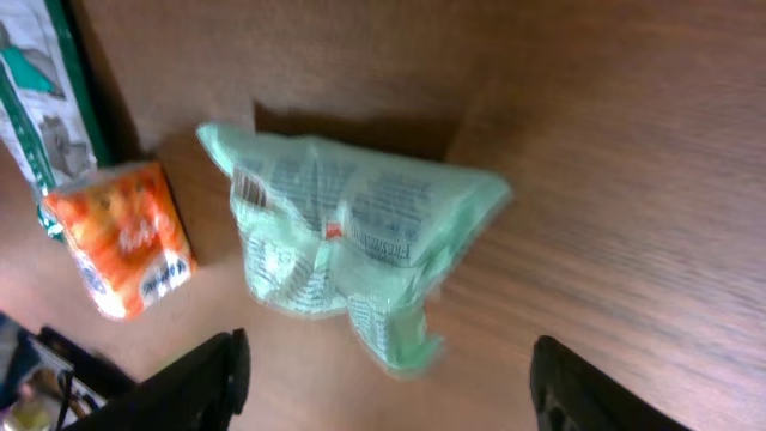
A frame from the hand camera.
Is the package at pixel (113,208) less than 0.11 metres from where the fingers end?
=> No
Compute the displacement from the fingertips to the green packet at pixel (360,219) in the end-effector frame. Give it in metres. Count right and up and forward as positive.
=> -0.006, 0.021, 0.035
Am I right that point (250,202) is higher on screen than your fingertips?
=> Yes
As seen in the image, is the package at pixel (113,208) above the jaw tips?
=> Yes
